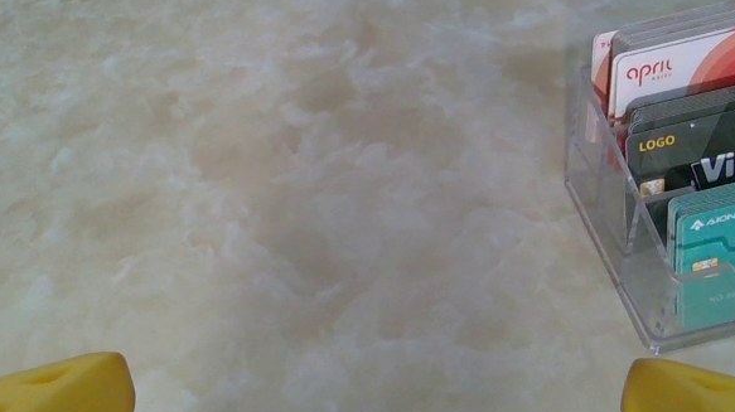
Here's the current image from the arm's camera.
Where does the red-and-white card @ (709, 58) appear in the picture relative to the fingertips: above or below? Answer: Above.
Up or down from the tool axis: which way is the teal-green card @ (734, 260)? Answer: Down.
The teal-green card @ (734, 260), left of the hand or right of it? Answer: Right.
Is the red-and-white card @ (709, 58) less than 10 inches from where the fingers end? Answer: Yes.
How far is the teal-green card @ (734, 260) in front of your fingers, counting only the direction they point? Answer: About 4.0 inches.
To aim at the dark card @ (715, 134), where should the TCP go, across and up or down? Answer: 5.5 inches to the right / 0.3 inches up.
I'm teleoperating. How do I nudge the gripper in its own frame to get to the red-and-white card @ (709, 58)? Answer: 5.5 inches to the right / 1.4 inches up / 5.6 inches forward.
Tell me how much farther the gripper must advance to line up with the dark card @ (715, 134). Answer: About 5.0 inches.
